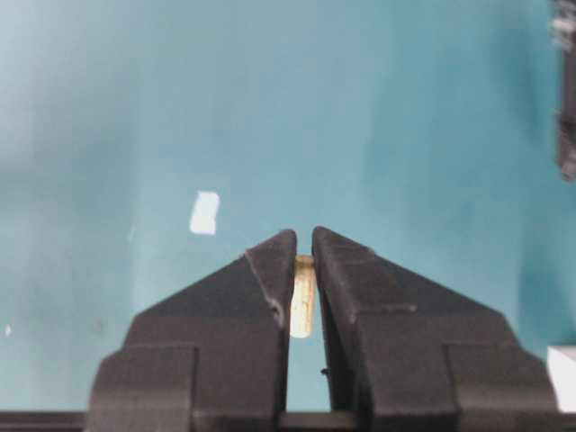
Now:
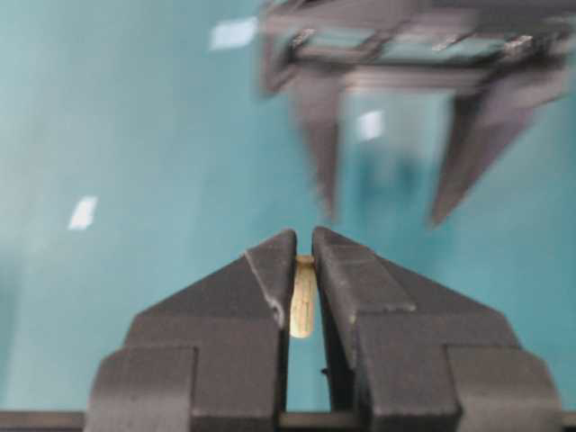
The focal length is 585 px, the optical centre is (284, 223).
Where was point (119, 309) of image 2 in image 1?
hidden
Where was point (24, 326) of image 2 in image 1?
hidden
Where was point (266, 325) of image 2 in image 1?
on the gripper
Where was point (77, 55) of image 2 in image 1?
out of view
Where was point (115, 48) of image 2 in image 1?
out of view
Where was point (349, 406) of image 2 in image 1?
on the gripper
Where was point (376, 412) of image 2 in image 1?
on the gripper
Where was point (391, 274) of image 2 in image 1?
on the gripper
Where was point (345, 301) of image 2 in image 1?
on the gripper
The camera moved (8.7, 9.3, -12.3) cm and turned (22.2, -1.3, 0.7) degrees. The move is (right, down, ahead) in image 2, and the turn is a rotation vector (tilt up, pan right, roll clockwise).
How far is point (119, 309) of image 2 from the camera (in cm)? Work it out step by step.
Match in image 1: hidden, so can't triangulate
Estimated depth ≈ 33.8 cm
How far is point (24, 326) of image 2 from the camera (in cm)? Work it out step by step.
Match in image 1: hidden, so can't triangulate
Estimated depth ≈ 33.5 cm
